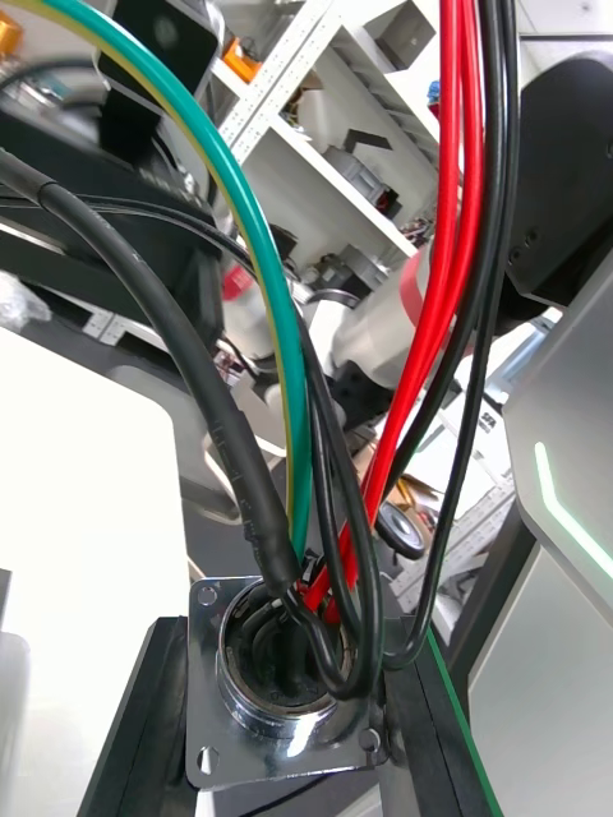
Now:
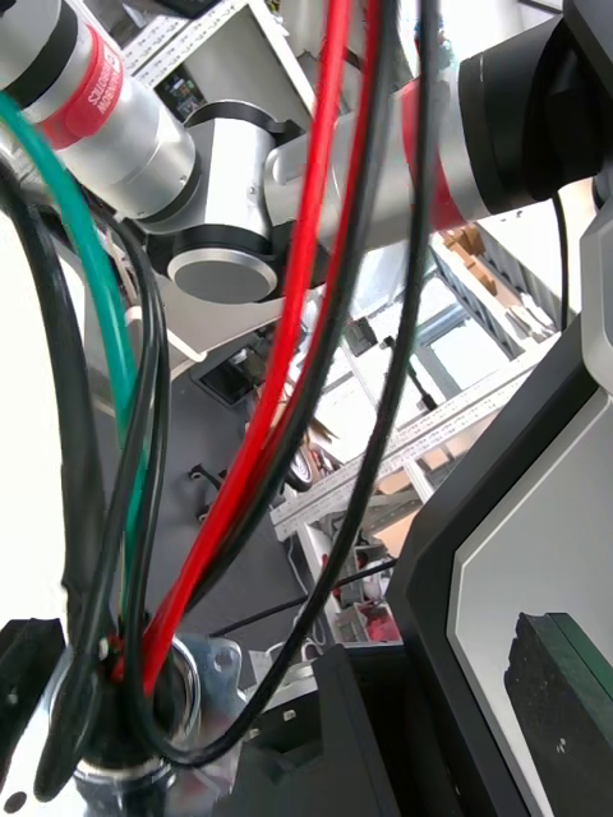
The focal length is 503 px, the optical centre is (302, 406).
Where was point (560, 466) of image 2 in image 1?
[519, 604]
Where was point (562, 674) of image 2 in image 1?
on the gripper
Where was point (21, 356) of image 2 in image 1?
[124, 503]
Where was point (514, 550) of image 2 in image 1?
[501, 678]
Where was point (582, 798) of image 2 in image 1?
on the gripper
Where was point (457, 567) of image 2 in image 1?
[467, 692]
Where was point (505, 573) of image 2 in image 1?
[498, 699]
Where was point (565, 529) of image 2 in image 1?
[530, 660]
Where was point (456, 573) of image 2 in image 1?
[467, 698]
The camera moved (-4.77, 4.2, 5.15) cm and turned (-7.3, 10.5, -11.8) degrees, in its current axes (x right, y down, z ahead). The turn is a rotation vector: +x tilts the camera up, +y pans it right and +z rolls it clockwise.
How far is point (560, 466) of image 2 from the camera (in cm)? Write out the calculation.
Match in image 1: (519, 604)
Lens distortion: small
Corrected for the turn = (519, 604) rotated by (7.3, -10.5, 11.8) degrees = (377, 552)
Shift in x = 377 − 560 = -183 px
Pixels from centre = 377 − 302 = 75 px
Depth = (focal length × move right − pixels from centre × move ahead) ÷ shift = (503 × (-4.77) − 75 × 5.15) ÷ (-183) = (-2399.31 − 386.25) ÷ (-183) = -2785.56 ÷ (-183) = 15.2 cm
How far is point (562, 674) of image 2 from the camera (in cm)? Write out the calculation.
Match in image 1: it moves with the camera, so can't triangulate
Estimated depth ≈ 8.3 cm
